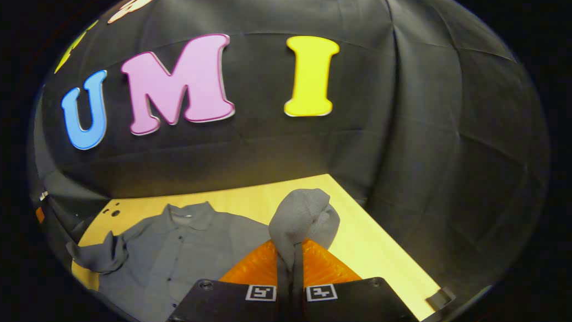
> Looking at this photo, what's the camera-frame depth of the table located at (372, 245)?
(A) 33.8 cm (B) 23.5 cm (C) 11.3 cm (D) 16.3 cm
A
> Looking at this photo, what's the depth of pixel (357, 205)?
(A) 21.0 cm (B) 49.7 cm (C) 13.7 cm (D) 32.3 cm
B
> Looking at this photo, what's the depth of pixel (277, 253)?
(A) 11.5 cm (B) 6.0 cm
A
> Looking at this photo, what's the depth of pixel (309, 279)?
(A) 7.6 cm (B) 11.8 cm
A
